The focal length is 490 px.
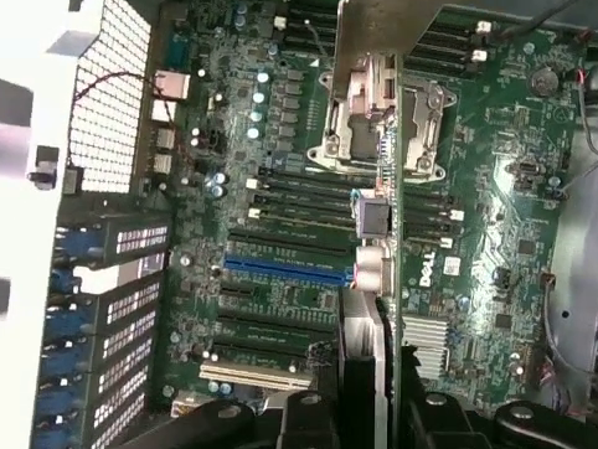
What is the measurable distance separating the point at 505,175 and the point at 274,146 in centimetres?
17.4

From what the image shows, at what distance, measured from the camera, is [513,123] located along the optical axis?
0.353 m

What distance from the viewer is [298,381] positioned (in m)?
0.358

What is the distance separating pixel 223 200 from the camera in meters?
0.369

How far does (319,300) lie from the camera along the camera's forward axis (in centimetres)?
36.7

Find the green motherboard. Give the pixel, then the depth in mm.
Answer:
[499,205], 356 mm

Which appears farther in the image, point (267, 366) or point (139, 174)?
point (267, 366)

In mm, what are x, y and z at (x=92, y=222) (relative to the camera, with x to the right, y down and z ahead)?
(-108, -1, 264)

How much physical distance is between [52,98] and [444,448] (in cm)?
21.3

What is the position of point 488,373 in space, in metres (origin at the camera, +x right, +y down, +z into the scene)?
(0.144, 0.114, 0.362)

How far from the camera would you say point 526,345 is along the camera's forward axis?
359 mm

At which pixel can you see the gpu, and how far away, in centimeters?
(387,68), 12.8 centimeters

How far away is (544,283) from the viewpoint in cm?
35.3

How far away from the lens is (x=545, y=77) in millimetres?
345

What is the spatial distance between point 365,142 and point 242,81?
0.101m

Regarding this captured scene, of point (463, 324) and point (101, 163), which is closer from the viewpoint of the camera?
point (101, 163)

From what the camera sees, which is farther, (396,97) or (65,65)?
(65,65)

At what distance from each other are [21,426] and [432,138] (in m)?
0.299

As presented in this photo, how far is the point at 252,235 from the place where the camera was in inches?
14.37
